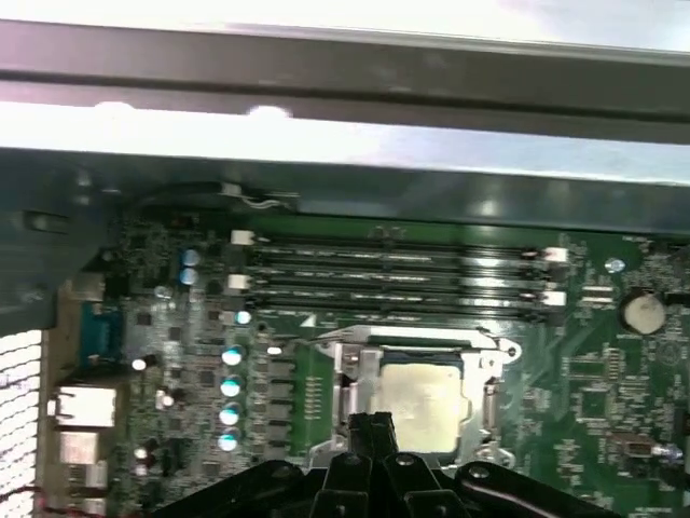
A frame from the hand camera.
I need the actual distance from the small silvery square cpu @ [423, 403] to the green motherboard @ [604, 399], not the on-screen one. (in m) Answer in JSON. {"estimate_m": 0.097}
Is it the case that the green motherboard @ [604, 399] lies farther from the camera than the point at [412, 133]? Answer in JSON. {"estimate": true}
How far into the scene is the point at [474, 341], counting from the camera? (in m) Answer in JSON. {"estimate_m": 0.215}
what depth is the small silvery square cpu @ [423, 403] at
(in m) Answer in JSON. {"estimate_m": 0.207}
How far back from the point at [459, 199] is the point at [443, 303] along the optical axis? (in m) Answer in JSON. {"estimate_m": 0.049}
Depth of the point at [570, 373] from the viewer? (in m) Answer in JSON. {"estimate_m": 0.219}
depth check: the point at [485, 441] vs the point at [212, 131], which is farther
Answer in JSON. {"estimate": "point at [485, 441]"}
